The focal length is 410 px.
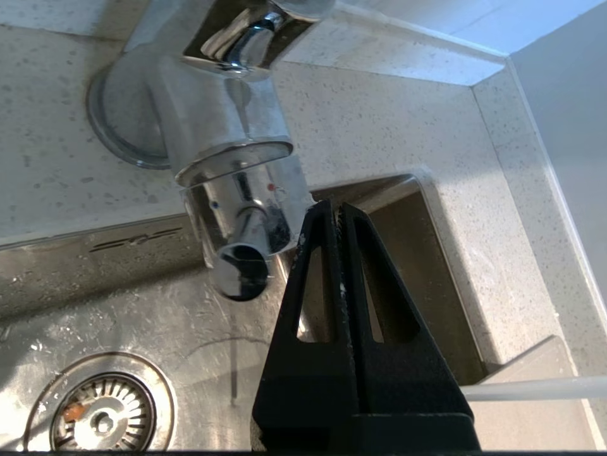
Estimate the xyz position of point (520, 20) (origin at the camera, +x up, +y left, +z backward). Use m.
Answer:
(0.195, -0.203, -0.389)

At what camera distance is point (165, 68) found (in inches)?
5.68

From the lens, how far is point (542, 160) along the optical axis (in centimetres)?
45.7

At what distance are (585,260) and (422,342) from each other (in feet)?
1.51

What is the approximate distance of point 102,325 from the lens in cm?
36.2

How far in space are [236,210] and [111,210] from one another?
0.08m

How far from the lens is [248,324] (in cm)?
45.6

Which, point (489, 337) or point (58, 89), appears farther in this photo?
point (489, 337)

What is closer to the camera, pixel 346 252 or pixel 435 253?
pixel 346 252

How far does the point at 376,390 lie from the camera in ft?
0.25

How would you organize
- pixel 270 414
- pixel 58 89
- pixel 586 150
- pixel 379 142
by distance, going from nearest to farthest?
pixel 270 414 < pixel 58 89 < pixel 379 142 < pixel 586 150

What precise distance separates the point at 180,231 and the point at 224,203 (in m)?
0.12

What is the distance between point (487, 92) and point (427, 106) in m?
0.13

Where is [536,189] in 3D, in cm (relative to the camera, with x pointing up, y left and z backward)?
(4.4, -26.3, -46.6)

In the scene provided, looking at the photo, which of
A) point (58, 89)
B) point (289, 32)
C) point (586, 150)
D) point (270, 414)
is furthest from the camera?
point (586, 150)

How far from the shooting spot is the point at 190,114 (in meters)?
0.14

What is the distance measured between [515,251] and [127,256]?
15.38 inches

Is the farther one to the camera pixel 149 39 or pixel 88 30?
pixel 88 30

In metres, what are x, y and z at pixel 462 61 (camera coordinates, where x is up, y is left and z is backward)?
(0.162, -0.155, -0.405)

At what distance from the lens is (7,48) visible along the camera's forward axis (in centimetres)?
16.8

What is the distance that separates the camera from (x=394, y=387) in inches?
2.99

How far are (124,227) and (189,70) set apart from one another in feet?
0.28

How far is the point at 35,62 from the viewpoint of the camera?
0.17 meters
